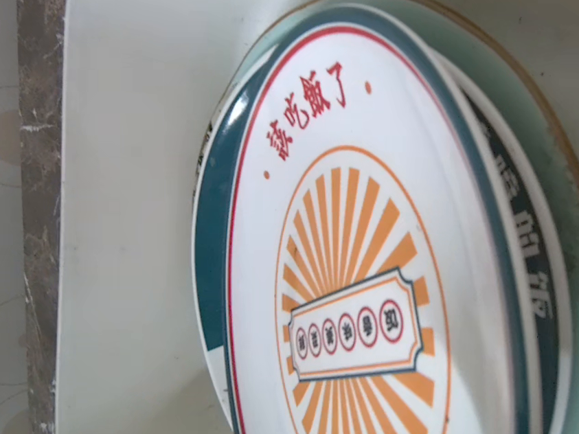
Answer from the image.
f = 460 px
Q1. What's the depth to the point at <454, 388>?
A1. 9.6 centimetres

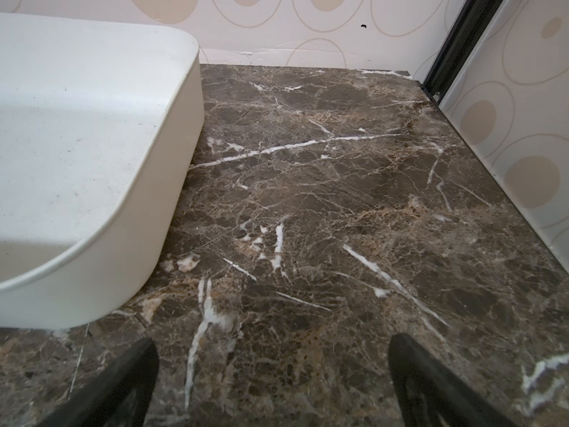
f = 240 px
Q2. What's the depth to the point at <185, 402>?
A2. 13.1 centimetres

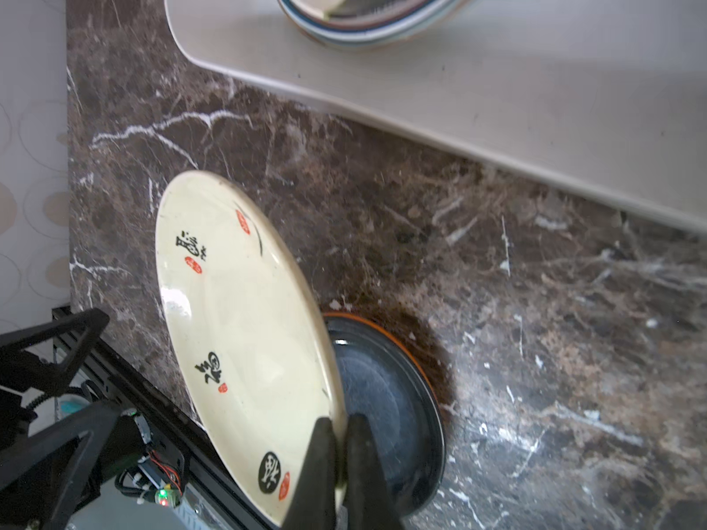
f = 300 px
Q3. What's the depth to the point at <559, 487>?
A3. 19.3 centimetres

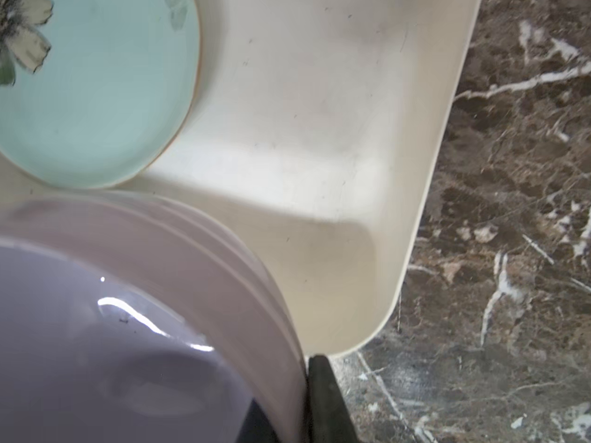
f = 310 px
Q4. What's the depth to the point at <313, 39>?
A4. 22.0 centimetres

